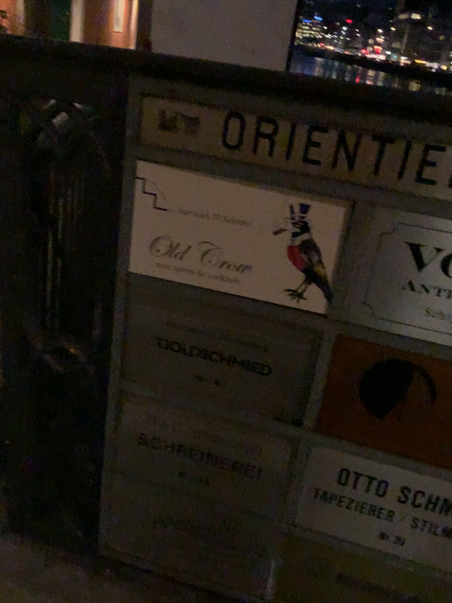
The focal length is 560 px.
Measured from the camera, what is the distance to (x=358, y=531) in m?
0.98

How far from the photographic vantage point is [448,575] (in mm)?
962

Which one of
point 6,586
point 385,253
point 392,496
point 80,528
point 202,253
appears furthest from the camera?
point 80,528

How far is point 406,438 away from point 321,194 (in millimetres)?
403

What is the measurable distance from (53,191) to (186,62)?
3.43 ft

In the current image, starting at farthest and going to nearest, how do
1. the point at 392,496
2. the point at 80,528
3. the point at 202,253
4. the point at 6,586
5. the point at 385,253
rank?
1. the point at 80,528
2. the point at 6,586
3. the point at 392,496
4. the point at 202,253
5. the point at 385,253

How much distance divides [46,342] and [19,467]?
0.35 m

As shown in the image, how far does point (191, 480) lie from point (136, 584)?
0.31 metres

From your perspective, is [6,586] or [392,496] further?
[6,586]

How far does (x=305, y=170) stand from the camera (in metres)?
0.77

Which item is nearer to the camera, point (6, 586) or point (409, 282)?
point (409, 282)

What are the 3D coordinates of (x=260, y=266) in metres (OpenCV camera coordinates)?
(0.05, -0.05, 0.85)

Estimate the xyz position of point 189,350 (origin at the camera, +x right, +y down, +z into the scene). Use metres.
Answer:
(-0.06, 0.08, 0.94)

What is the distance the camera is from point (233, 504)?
103 centimetres

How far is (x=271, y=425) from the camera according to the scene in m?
0.95

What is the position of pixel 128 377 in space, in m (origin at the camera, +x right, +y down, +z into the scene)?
(-0.17, 0.13, 1.00)

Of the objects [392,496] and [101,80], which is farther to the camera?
[392,496]

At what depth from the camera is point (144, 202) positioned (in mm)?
851

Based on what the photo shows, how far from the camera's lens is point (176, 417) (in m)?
1.00

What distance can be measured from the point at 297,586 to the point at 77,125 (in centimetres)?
91

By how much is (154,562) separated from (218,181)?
0.79 meters

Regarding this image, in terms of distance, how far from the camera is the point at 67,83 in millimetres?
845

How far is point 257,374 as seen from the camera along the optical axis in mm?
929
